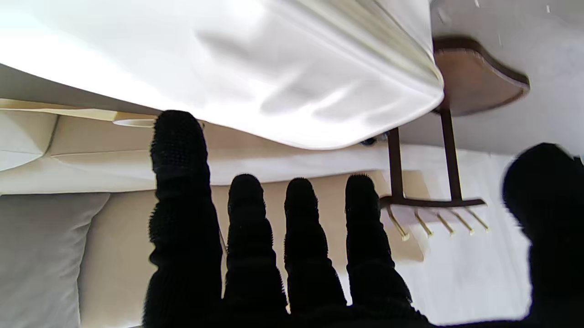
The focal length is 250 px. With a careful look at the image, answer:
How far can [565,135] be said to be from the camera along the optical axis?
1.802ft

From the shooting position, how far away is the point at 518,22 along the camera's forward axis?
0.721 feet

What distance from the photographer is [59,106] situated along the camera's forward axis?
14.56 inches

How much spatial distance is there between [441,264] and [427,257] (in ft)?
0.139

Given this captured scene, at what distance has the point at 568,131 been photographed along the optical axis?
52.1 cm

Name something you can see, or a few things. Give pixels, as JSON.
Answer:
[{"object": "pegs", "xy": [446, 225]}, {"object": "pouch", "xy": [227, 59]}]

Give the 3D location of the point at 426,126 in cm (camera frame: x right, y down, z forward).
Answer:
(25.9, -7.1, 50.2)

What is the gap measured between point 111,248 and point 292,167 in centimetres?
33.6

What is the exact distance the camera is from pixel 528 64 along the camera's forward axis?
0.285 meters

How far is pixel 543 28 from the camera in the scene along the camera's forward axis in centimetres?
22.6

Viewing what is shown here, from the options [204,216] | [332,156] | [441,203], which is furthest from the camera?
[332,156]

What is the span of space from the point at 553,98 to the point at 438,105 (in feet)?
0.547

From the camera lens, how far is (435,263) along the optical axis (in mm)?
599

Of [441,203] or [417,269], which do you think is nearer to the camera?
[441,203]

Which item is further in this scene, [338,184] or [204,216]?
[338,184]

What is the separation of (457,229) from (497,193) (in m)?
0.217

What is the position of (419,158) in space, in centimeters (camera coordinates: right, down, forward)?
(31.9, -0.9, 65.5)

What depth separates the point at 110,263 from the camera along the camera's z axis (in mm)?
384
